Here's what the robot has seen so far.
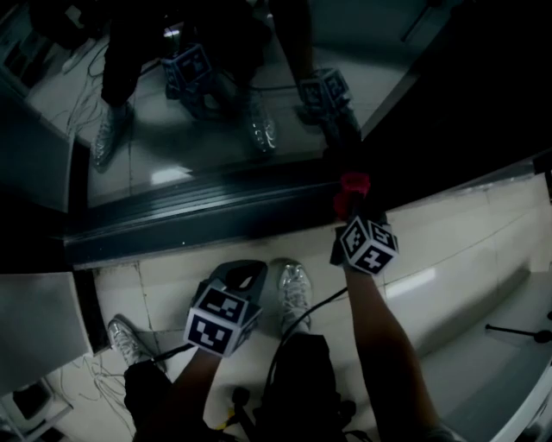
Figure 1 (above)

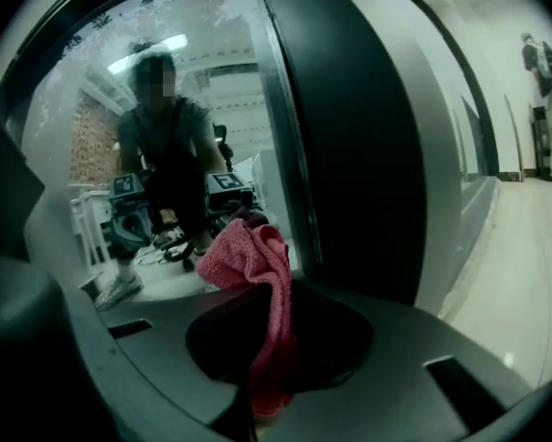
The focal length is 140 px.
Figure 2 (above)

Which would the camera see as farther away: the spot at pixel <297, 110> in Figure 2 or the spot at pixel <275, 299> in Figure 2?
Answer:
spot at pixel <297, 110> in Figure 2
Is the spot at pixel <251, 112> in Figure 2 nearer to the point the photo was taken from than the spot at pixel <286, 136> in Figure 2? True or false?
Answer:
False.
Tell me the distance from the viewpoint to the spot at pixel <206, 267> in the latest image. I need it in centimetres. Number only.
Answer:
10.9
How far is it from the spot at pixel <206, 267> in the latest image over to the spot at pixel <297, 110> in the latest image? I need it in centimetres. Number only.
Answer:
17.0
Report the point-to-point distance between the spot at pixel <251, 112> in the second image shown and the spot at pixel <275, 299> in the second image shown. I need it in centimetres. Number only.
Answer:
443.6
